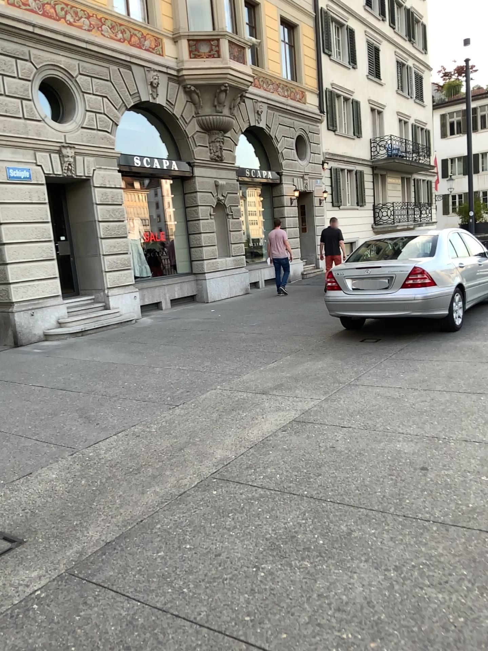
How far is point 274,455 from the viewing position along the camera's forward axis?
3.73 meters

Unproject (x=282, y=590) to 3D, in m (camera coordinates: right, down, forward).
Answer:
(0.16, 1.12, 2.27)

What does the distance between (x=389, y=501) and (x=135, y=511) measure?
144 centimetres

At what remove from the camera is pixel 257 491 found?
3217 mm

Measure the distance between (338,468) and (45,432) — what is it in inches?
98.9

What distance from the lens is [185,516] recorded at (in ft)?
9.83

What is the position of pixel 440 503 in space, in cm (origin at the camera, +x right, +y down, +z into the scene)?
(103, 95, 285)

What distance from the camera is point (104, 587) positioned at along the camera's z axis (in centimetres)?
242

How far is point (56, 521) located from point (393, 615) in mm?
1962

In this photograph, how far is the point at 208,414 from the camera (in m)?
4.72

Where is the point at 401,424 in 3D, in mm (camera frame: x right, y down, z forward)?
(1168, 754, 4031)

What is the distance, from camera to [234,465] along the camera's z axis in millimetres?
3627

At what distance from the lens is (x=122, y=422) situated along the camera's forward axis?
4.67m

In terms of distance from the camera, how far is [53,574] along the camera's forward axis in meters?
2.57

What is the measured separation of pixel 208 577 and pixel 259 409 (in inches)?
93.5

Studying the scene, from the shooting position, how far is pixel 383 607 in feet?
6.89
